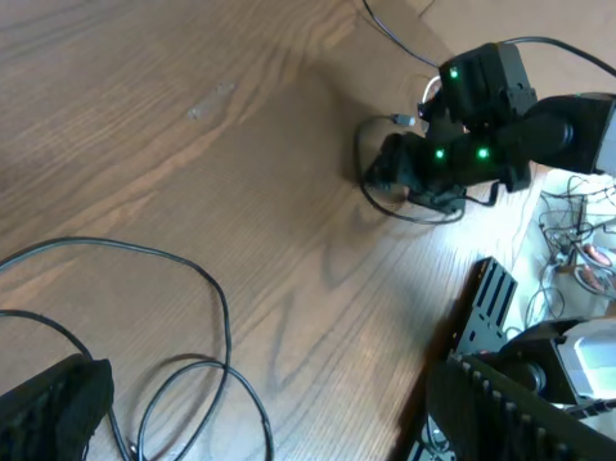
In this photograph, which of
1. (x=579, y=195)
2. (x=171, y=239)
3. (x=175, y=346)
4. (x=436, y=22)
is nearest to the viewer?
(x=175, y=346)

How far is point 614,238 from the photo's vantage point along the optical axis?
8.153 feet

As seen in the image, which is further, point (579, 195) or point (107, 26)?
point (579, 195)

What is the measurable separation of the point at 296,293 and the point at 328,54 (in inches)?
15.06

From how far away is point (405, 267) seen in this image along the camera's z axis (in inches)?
22.51

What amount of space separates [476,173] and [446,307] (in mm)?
226

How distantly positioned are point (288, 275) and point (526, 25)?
2.016 feet

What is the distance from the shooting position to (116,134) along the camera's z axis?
42.6 cm

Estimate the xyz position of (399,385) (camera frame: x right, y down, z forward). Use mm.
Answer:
(106, 184, 502)

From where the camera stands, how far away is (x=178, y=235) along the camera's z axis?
42.5 centimetres

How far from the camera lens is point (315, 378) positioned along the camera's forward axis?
0.450 m

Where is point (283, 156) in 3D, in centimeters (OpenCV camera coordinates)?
(-3.2, -9.4, 53.1)

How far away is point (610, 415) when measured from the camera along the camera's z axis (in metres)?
2.077

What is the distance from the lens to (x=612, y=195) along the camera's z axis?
8.480ft

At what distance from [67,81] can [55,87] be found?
15 mm

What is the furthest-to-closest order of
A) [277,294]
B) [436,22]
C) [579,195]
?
[579,195] → [436,22] → [277,294]

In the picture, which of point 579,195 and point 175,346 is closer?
point 175,346

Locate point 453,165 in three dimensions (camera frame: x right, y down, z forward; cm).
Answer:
(14.9, -6.8, 44.8)

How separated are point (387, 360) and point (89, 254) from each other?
1.155ft

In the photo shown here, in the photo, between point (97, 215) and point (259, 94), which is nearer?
point (97, 215)

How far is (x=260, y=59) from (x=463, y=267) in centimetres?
41.4

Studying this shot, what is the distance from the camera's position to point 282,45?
59.9 centimetres

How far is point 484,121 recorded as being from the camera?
418 mm
